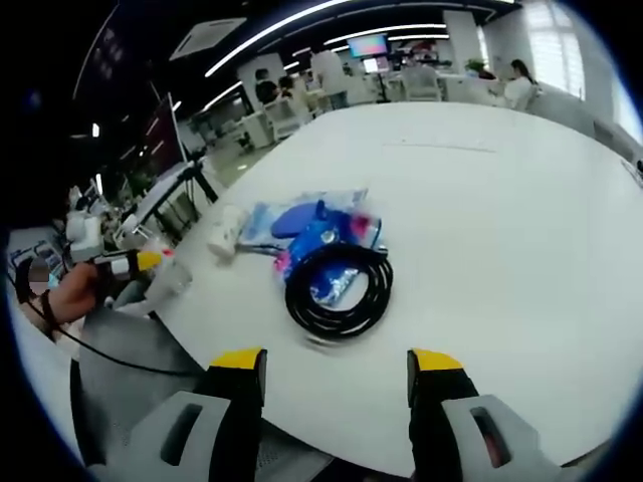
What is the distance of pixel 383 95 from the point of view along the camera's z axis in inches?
108.20

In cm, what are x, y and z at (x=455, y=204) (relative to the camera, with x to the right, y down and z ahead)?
(18.6, -6.9, 27.6)

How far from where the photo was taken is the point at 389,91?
267.4 cm

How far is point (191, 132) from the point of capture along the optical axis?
375.1 cm

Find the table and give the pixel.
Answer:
(523, 201)

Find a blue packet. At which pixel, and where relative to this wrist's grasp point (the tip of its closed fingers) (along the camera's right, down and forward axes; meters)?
[322,233], offset (-0.025, -0.078, 0.161)

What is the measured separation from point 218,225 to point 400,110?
802mm

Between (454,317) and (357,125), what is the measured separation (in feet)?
2.344

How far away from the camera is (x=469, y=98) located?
1817mm

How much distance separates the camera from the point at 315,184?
432mm

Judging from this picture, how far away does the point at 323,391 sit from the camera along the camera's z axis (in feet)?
0.553

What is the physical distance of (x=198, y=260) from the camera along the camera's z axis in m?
0.386

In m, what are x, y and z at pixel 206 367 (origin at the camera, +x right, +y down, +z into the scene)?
(-0.167, 0.156, 0.215)

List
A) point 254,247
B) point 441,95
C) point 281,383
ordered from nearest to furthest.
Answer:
point 281,383
point 254,247
point 441,95

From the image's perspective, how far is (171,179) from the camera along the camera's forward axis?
471 millimetres

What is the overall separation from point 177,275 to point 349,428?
36.5cm

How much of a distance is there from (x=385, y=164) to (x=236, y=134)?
430.8cm

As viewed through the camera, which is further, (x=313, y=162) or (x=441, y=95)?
(x=441, y=95)
